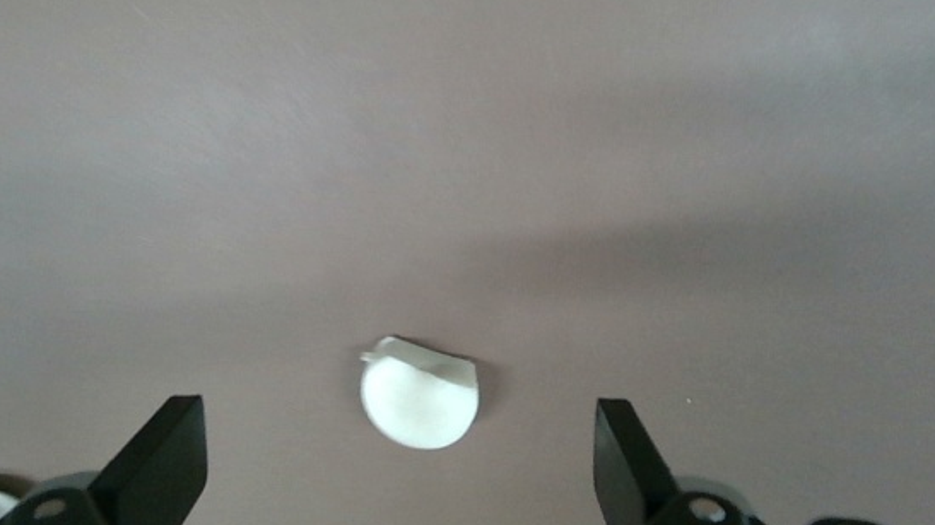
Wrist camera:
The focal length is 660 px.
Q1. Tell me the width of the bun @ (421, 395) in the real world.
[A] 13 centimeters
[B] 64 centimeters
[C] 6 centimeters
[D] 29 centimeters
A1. [C] 6 centimeters

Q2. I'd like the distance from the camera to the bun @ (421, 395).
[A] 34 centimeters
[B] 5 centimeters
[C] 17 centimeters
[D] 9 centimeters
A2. [A] 34 centimeters

